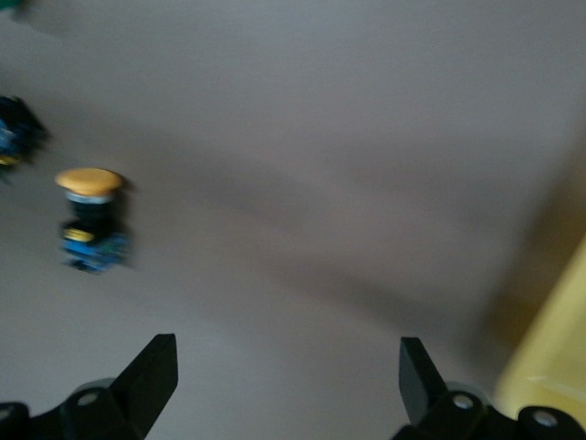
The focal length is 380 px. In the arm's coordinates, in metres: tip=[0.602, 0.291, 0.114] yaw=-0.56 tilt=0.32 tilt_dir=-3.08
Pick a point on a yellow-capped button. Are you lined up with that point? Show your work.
Yellow-capped button: pixel (85, 181)
Spot straight below the gripper: (341, 243)
Error right in the image ≈ -0.187 m
Error up in the image ≈ 0.043 m
Image right, in the arm's axes = (cos(yaw), sin(yaw)) = (cos(-0.56), sin(-0.56)) = (0.847, -0.531)
Image up, in the arm's axes = (-sin(yaw), cos(yaw)) = (0.531, 0.847)
Move = error right × image right + error up × image up = -0.187 × (0.847, -0.531) + 0.043 × (0.531, 0.847) = (-0.136, 0.136) m
Goal = tip + move = (0.602, 0.291) + (-0.136, 0.136) = (0.466, 0.427) m
Length of the move = √((-0.136)² + 0.136²) = 0.192 m
Lined up (within 0.02 m)? 0.192 ≥ 0.02, so no
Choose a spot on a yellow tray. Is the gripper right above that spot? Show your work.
Yellow tray: pixel (567, 366)
Spot straight below the gripper: (341, 243)
Error right in the image ≈ 0.157 m
Error up in the image ≈ -0.077 m
Image right, in the arm's axes = (cos(yaw), sin(yaw)) = (cos(-0.56), sin(-0.56)) = (0.847, -0.531)
Image up, in the arm's axes = (-sin(yaw), cos(yaw)) = (0.531, 0.847)
Move = error right × image right + error up × image up = 0.157 × (0.847, -0.531) + (-0.077) × (0.531, 0.847) = (0.092, -0.149) m
Goal = tip + move = (0.602, 0.291) + (0.092, -0.149) = (0.694, 0.142) m
Length of the move = √(0.092² + (-0.149)²) = 0.175 m
Lined up (within 0.02 m)? 0.175 ≥ 0.02, so no
